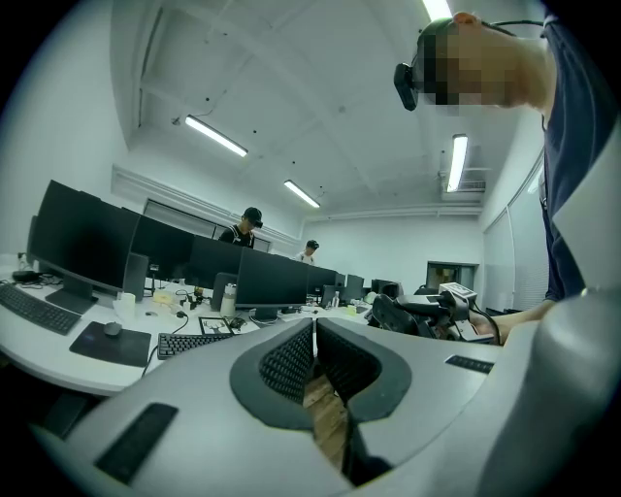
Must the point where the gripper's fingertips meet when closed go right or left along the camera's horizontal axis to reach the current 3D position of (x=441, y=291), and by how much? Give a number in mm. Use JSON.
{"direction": "right", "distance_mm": 263}

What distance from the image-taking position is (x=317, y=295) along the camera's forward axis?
1829 millimetres

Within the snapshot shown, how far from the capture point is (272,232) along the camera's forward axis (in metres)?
4.18

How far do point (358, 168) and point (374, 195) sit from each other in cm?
120.3

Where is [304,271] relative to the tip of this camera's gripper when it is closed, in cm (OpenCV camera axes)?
(-5.1, 12.0, 97.1)

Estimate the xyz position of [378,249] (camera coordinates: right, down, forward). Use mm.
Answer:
(1730, 45, 3477)

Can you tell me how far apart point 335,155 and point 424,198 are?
2.39 meters

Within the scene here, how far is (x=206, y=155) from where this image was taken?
2594 millimetres

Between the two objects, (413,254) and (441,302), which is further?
(413,254)

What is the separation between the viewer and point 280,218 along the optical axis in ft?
14.43

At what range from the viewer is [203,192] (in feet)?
8.87

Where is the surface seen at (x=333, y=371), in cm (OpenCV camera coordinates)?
(1.6, 8.4, 8.2)

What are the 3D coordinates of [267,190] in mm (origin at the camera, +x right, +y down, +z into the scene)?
(-1235, -1668, 3995)

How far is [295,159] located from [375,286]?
326.9cm

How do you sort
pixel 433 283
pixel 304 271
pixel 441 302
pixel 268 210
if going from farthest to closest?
pixel 268 210, pixel 433 283, pixel 304 271, pixel 441 302

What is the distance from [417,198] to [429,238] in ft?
3.37

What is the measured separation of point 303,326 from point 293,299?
0.93 metres

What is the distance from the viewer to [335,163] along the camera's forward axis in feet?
9.51

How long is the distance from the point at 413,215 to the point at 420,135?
179.4 centimetres

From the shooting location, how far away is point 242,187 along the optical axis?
3.43 meters

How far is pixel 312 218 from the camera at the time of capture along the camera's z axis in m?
4.77

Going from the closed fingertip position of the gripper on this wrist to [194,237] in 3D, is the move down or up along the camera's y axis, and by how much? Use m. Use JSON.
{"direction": "up", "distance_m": 0.136}

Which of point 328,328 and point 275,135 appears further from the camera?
point 275,135

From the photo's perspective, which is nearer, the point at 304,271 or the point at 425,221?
the point at 304,271

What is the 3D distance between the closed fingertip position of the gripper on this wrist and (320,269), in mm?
1844

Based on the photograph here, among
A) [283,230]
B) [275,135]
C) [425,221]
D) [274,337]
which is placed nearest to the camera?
[274,337]

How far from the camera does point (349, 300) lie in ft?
6.44
